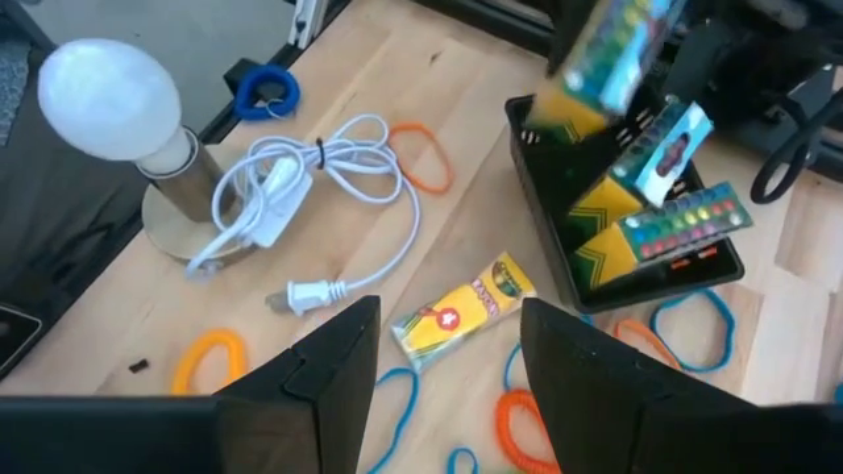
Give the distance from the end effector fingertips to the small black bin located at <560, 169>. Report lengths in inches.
9.8

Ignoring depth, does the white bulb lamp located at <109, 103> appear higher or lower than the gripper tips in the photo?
higher

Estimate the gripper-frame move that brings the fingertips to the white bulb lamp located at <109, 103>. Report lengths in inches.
6.1 left / 1.8 up / 4.4 forward

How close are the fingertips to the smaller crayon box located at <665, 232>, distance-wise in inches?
6.4

